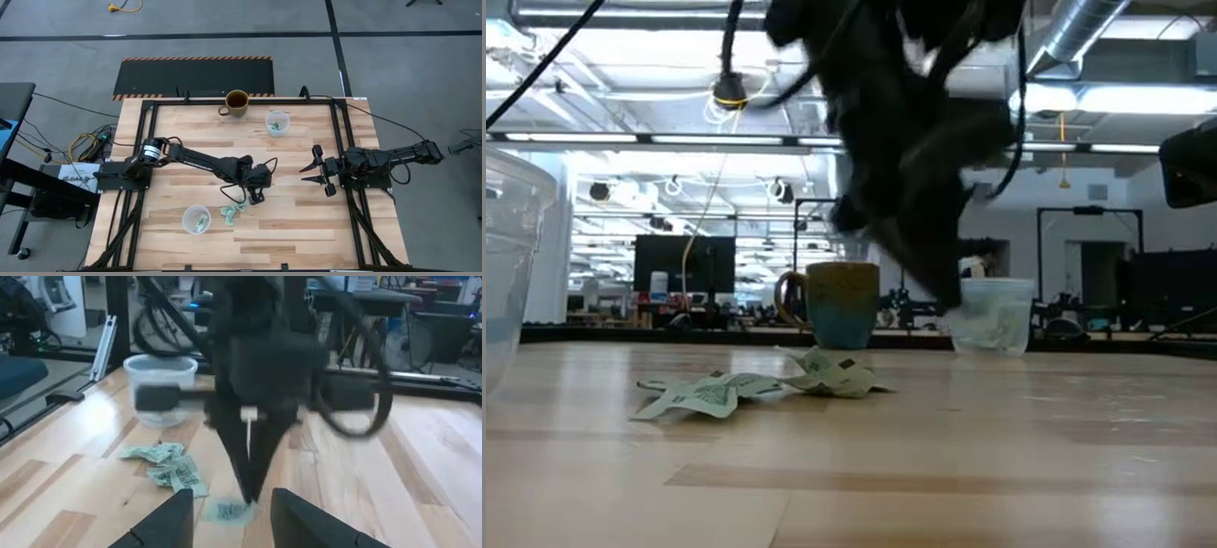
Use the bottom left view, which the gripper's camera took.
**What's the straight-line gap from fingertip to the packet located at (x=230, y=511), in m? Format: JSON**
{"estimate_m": 0.236}

